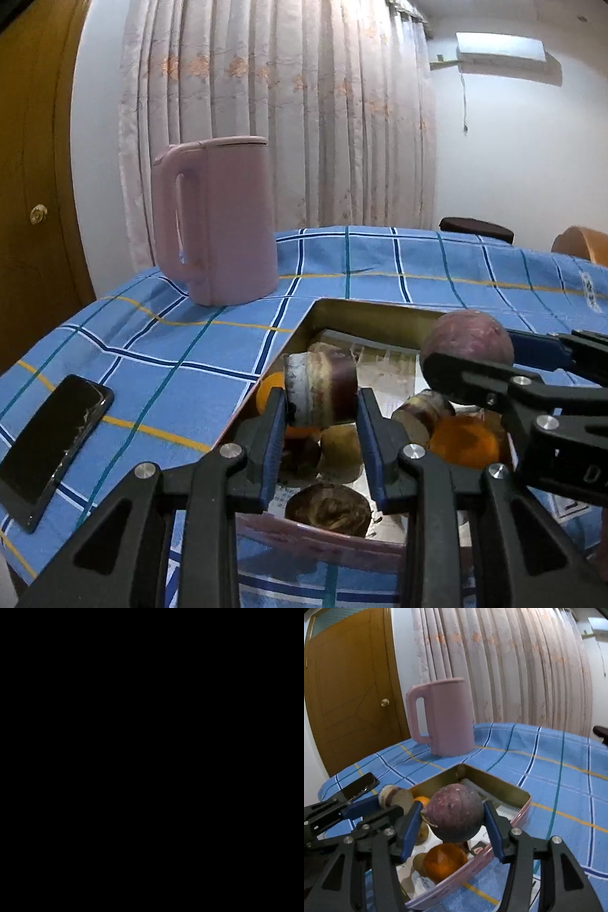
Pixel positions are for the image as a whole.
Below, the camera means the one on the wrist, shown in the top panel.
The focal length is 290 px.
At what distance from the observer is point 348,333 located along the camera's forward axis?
0.270 meters

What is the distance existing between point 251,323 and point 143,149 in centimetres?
73.9

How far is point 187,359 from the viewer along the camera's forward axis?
0.831 ft

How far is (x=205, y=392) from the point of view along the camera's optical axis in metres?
0.214

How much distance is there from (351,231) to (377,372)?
29.0cm

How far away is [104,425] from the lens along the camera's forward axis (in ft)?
0.582

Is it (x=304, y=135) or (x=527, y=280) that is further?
(x=304, y=135)

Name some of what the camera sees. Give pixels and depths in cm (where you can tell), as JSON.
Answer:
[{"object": "counter", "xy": [204, 347], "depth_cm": 27.3}, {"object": "dark phone", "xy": [51, 445]}, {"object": "dark brown fruit", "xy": [328, 508], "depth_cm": 11.1}, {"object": "small yellowish fruit", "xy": [339, 447], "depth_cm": 14.7}, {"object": "upright pink jug", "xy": [218, 220], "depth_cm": 32.6}]

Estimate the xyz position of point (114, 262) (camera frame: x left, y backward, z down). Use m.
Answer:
(0.633, -0.803, -0.149)

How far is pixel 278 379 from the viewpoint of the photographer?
16.5cm

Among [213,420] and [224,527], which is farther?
[213,420]

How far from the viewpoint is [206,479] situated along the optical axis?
63 mm

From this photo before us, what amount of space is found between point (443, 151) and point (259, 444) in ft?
9.246

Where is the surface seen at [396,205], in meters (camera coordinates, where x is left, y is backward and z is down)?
(-0.673, -1.967, -0.741)

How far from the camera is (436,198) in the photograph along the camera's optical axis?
2.355 m

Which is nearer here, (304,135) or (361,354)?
(361,354)

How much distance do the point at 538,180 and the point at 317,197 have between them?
202.3 centimetres

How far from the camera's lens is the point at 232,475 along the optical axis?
6.9cm
